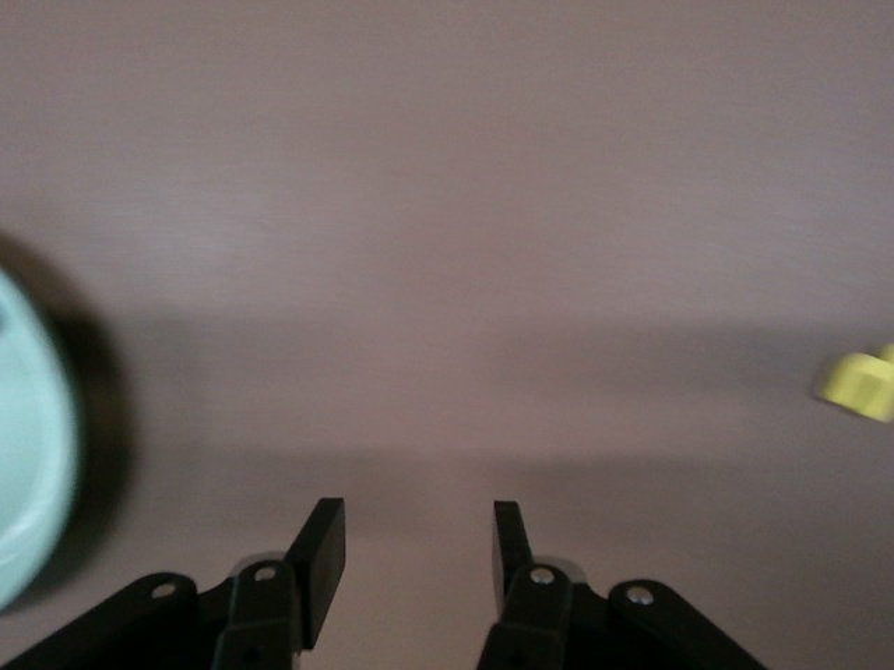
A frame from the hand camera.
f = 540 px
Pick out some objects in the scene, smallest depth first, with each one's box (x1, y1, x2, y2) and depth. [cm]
- yellow plastic object: [820, 345, 894, 423], 23.4 cm
- light blue bowl: [0, 271, 80, 609], 25.1 cm

